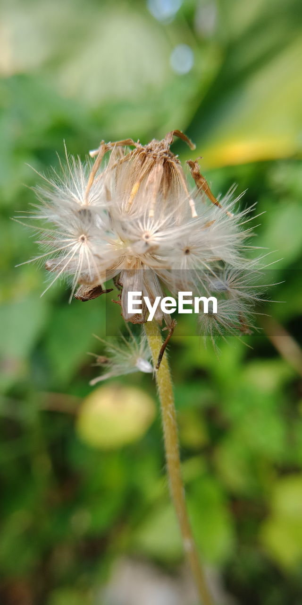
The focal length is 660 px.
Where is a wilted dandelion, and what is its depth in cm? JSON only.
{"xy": [140, 227], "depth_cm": 7.5}
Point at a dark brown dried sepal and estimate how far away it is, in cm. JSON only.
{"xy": [90, 292], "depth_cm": 7.8}
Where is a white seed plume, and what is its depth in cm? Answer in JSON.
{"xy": [124, 357], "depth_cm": 9.2}
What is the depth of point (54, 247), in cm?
8.5
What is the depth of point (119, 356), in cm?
9.3
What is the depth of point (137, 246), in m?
0.074
